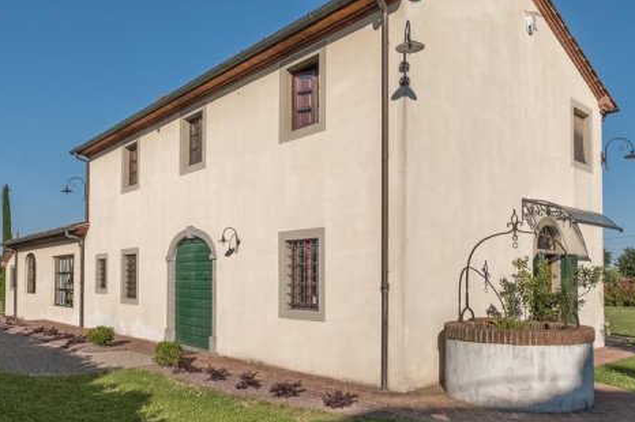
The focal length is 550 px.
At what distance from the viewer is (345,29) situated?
9602mm

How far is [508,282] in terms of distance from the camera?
1033 centimetres

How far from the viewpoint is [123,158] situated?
55.9 feet

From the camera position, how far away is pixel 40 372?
9938 mm

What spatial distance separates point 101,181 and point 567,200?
1406 cm

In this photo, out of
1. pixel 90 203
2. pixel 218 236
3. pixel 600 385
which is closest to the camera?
pixel 600 385

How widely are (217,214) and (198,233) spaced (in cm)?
85

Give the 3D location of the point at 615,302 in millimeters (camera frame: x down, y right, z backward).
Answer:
(5537, 17948, -33222)

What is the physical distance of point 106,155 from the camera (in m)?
18.1

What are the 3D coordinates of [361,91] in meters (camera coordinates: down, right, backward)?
(-1.97, 0.73, -9.21)

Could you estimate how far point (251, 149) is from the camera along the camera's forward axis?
11548mm

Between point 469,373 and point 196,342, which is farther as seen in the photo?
point 196,342

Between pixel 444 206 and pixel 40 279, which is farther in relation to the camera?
pixel 40 279

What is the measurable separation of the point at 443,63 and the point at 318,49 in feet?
7.59

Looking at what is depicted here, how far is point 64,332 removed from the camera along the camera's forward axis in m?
16.4

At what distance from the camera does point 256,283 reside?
36.3ft

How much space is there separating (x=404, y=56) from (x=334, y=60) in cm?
150

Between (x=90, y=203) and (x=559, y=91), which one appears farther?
(x=90, y=203)

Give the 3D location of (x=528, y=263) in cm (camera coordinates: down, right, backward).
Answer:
(96, 384, -1008)

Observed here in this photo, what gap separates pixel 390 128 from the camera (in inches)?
340

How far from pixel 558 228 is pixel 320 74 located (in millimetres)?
6098

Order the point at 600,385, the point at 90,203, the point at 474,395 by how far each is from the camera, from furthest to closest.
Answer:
the point at 90,203 → the point at 600,385 → the point at 474,395

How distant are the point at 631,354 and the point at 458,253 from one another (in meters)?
6.43
